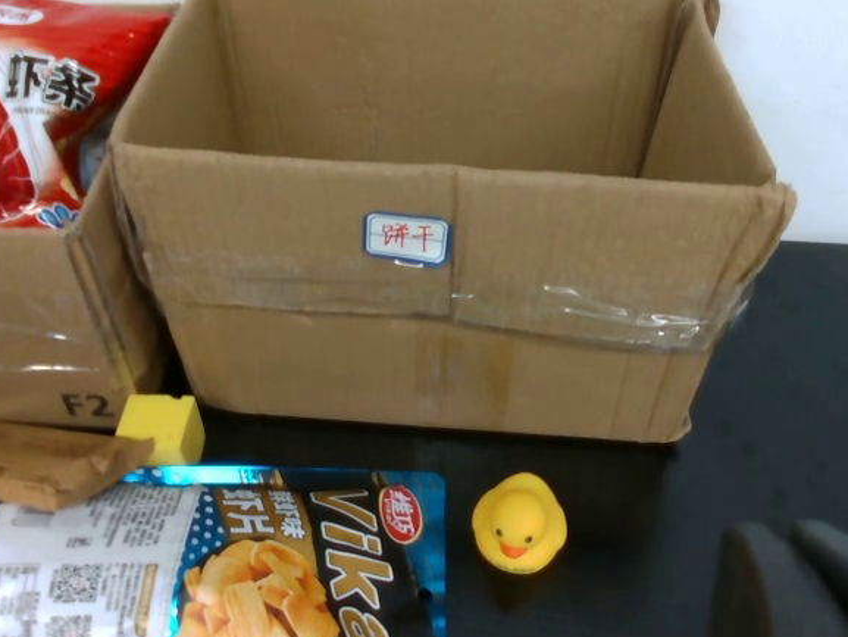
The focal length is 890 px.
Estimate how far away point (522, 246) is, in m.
0.390
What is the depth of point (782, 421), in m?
0.522
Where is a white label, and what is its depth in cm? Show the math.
Location: (406, 239)
Endpoints: (364, 236), (448, 243)
Size in pixels = √((448 - 364)² + (243 - 236)²) = 84 px
Actual size ≈ 3.7 cm
Depth = focal length × actual size / size in pixels = 890 × 3.7 / 84 = 39.2 cm
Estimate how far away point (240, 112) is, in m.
0.569
